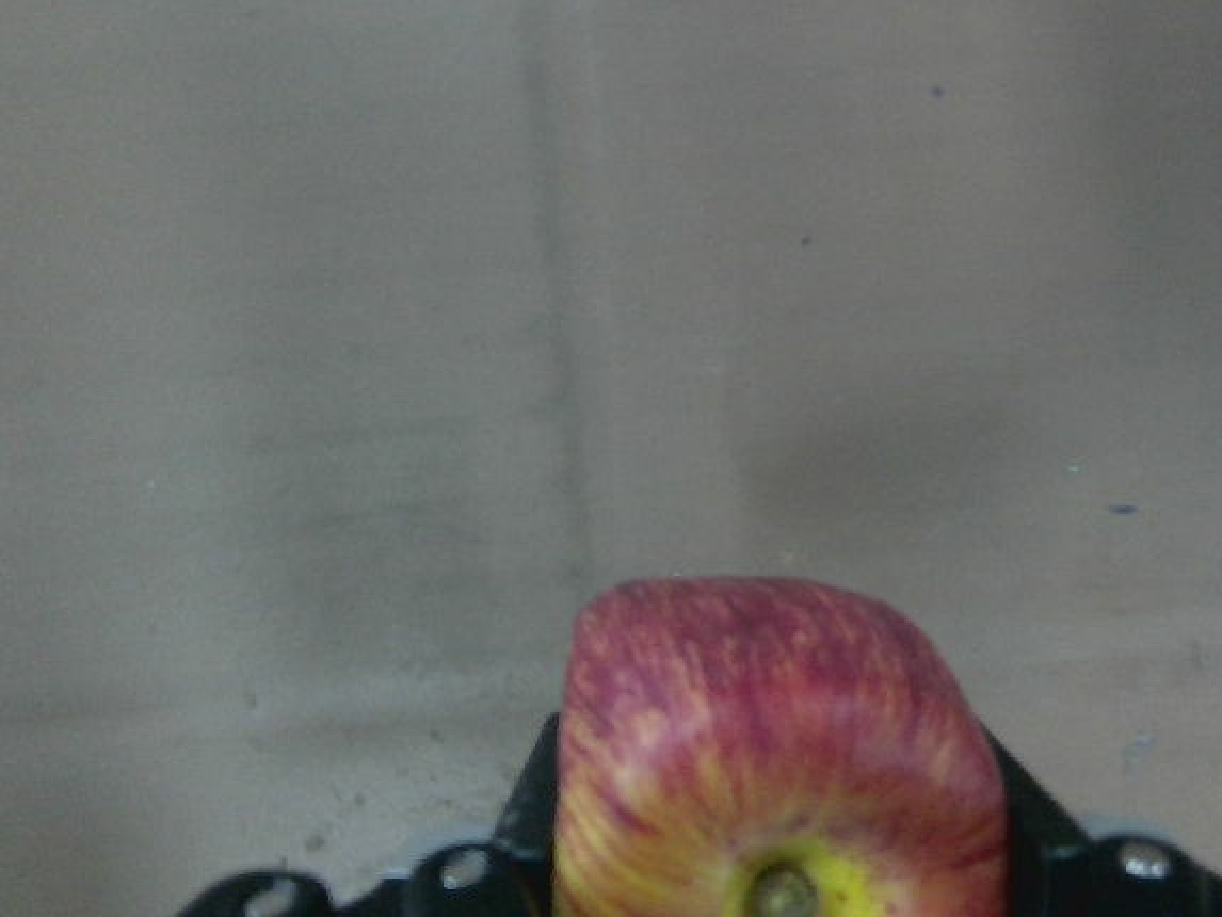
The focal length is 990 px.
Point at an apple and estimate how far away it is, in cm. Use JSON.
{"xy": [775, 751], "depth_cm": 11.4}
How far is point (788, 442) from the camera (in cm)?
23.8
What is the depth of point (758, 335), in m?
0.24
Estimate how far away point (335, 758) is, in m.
0.24
